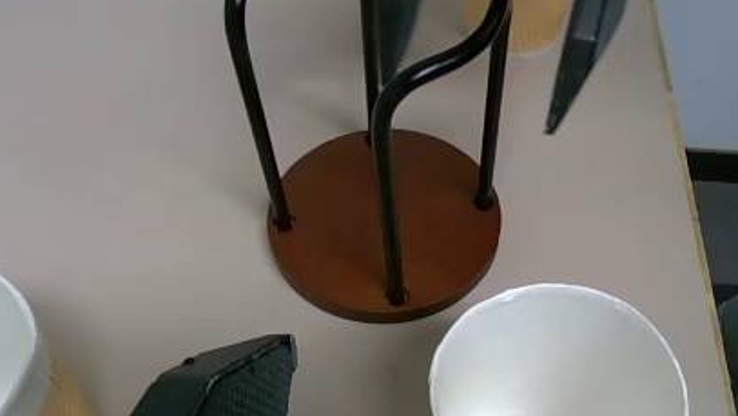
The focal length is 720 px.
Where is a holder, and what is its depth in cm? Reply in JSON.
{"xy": [339, 227], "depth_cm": 32.3}
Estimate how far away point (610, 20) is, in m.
0.215
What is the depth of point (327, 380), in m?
0.297
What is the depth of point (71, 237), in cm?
32.3
